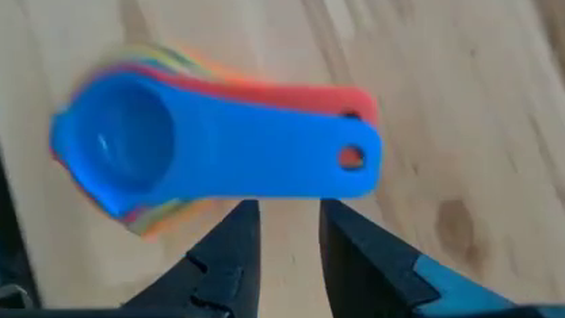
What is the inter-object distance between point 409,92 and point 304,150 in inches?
3.27

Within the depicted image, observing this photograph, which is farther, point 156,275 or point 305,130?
point 156,275

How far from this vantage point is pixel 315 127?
167 millimetres

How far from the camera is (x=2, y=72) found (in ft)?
0.91

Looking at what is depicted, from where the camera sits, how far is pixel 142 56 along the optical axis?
25.4cm

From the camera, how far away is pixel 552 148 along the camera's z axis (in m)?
0.21

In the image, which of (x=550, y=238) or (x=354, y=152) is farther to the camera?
(x=550, y=238)

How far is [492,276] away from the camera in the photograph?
8.57 inches

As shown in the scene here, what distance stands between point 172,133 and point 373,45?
0.12 metres

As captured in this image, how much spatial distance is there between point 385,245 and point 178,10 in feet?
0.69

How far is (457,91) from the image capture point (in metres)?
0.22

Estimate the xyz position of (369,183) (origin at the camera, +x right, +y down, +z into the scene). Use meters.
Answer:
(0.032, 0.009, 0.170)

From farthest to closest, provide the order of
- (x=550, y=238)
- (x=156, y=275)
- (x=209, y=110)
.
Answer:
(x=156, y=275) → (x=550, y=238) → (x=209, y=110)

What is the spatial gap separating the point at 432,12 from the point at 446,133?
0.06m

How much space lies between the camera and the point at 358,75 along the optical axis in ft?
0.75

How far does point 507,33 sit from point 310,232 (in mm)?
136

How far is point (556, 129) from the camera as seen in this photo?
0.21 metres

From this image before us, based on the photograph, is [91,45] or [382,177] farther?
[91,45]

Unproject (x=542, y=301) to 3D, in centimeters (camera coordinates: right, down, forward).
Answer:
(12.0, 6.6, 21.4)

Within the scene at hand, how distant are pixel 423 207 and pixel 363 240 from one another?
151 millimetres

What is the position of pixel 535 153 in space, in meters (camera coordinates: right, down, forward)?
(0.117, -0.003, 0.211)

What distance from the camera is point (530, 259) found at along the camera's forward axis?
21.4 cm

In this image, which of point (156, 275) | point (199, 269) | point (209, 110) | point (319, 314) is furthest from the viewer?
point (156, 275)
